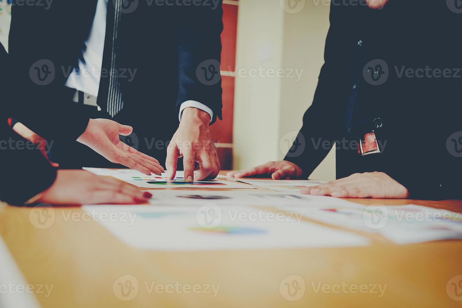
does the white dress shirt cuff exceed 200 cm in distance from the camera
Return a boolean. False
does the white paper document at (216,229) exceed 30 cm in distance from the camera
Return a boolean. True
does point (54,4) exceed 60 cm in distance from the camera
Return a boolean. True
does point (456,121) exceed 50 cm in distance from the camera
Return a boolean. True
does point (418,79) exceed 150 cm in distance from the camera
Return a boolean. False
